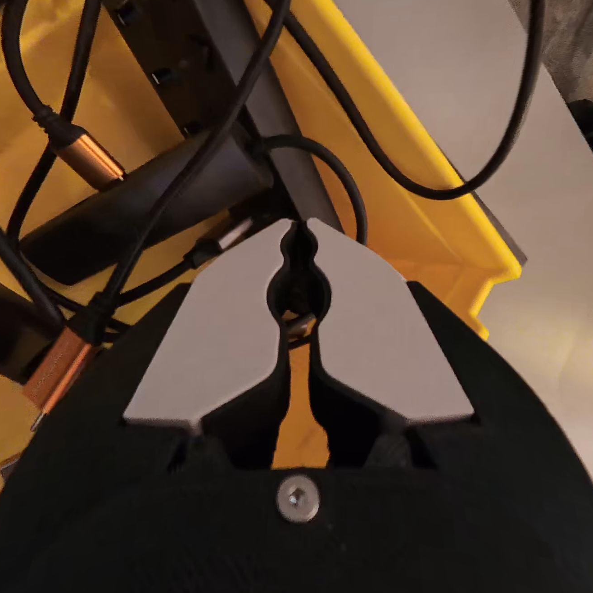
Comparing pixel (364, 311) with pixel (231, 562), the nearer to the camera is pixel (231, 562).
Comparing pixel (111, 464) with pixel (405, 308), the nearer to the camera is pixel (111, 464).
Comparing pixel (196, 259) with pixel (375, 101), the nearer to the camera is pixel (375, 101).
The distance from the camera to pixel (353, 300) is 92 mm.
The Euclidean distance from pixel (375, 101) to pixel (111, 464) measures 132 mm.
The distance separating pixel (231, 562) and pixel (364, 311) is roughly 54 mm.
